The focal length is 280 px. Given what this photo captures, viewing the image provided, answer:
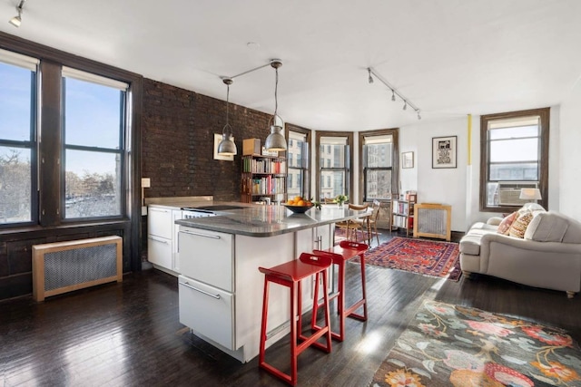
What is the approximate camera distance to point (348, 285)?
11.1 feet

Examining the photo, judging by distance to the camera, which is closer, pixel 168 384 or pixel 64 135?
pixel 168 384

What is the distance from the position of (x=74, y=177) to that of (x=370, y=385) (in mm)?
3808

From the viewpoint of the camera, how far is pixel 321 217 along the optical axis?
241cm

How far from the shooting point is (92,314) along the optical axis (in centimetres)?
260

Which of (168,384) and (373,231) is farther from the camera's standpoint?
(373,231)

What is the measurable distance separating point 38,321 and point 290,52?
3525mm

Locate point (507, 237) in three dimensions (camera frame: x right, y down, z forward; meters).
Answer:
(2.57, 0.53, 3.37)

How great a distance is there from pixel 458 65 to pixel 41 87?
481cm

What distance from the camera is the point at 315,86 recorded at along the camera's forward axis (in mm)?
4273

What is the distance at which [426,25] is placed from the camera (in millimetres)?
2625

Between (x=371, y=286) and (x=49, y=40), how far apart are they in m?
4.40

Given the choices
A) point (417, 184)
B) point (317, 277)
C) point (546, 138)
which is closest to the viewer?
point (317, 277)

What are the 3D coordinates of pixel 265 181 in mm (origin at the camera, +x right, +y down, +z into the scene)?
(-471, -223, 5355)

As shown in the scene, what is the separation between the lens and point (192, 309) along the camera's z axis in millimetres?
2131

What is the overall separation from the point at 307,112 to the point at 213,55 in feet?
9.26

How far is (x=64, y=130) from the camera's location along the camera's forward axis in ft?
10.9

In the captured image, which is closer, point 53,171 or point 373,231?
point 53,171

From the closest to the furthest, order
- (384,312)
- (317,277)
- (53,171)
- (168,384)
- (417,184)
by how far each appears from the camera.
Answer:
(168,384) → (317,277) → (384,312) → (53,171) → (417,184)

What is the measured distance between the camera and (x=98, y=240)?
11.0 ft

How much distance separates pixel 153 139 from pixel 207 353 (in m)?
3.10

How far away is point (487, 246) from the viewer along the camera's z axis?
347 centimetres

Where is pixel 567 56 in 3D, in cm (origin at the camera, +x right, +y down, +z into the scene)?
(317, -157, 324)
